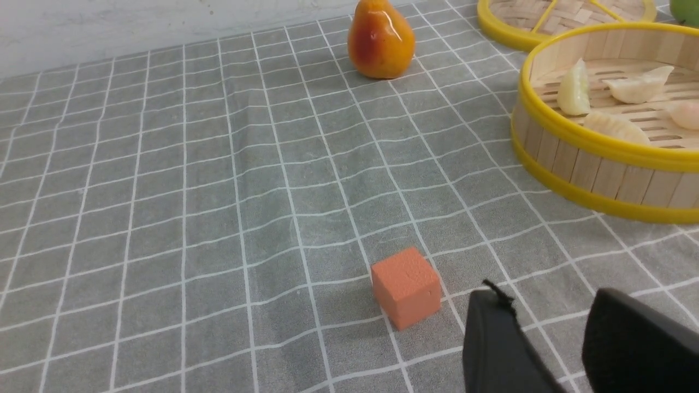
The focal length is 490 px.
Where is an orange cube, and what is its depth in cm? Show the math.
Location: (407, 286)
Endpoints: (391, 255), (423, 319)
Span in the image = sqrt((423 - 391)^2 + (319 - 255)^2) = 72 px
Real span ≈ 5.0 cm
Depth = focal length * real span / span in the image = 490 * 5.0 / 72 = 34.0 cm
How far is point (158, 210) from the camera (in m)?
0.474
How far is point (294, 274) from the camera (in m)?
0.390
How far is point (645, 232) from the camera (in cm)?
38.4
